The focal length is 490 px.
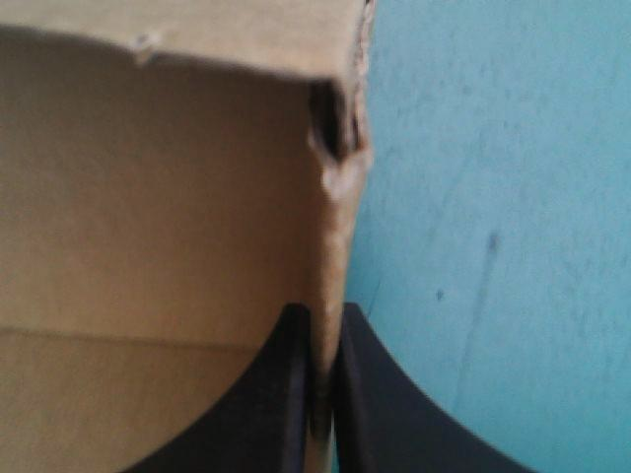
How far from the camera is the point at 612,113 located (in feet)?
0.760

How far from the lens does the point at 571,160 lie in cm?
23.3

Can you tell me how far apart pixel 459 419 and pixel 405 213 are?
103mm

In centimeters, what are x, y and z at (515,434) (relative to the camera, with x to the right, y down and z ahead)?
(9.7, 10.7, 23.8)

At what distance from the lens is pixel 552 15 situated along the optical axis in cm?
23.0

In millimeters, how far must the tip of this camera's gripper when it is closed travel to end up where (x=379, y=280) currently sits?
118

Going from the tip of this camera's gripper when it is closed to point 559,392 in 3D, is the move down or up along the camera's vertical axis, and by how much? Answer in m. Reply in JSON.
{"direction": "down", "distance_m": 0.054}

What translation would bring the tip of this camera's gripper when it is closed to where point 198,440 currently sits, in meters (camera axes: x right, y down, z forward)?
(-0.017, -0.001, -0.056)

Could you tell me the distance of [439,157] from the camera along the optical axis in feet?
0.767

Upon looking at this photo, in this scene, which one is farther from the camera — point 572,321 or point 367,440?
point 572,321

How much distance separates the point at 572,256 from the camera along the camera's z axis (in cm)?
23.5

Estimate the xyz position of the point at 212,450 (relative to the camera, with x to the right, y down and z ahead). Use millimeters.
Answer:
(-13, 31, 63)

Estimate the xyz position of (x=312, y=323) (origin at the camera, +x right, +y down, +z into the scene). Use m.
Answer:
(-0.001, 0.024, 0.107)

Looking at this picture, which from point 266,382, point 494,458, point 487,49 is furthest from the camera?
point 487,49

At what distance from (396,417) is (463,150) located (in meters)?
0.181

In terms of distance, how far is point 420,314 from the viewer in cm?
23.7

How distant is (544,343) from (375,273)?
0.088 m

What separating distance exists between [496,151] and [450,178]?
0.025 m

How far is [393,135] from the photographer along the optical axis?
0.234 metres

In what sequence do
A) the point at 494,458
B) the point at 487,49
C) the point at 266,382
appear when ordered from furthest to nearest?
the point at 487,49
the point at 266,382
the point at 494,458

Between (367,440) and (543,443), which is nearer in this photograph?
(367,440)

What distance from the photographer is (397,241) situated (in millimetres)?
236

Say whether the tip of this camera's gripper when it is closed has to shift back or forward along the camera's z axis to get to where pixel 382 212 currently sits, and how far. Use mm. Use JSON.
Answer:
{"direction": "forward", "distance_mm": 113}

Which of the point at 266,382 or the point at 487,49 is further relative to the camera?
the point at 487,49

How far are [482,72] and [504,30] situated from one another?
22 millimetres

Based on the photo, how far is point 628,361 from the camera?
0.779 feet
